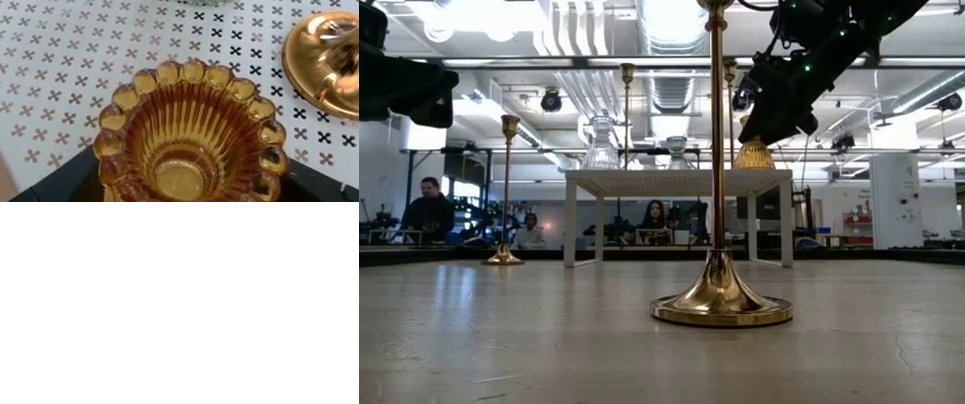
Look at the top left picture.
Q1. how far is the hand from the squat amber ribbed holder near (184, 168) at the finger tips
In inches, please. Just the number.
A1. 0.2

